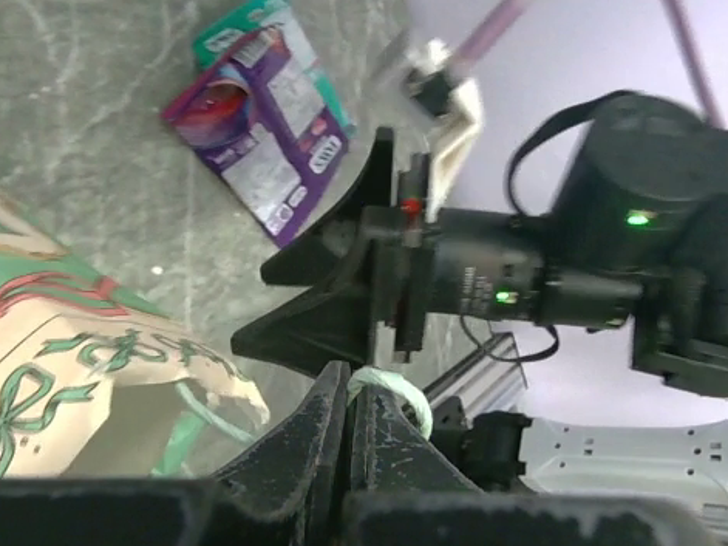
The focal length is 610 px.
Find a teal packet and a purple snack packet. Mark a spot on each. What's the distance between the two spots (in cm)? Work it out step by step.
Teal packet: at (269, 10), depth ≈ 54.5 cm
Purple snack packet: at (255, 121), depth ≈ 51.1 cm
Difference in the image plane ≈ 11.2 cm
Depth difference = 54.5 − 51.1 = 3.4 cm
Straight-line distance = √(difference in the image plane² + depth difference²) = √(11.2² + 3.4²) = 11.7 cm
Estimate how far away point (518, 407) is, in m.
0.917
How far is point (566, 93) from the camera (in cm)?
76.8
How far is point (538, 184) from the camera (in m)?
0.824
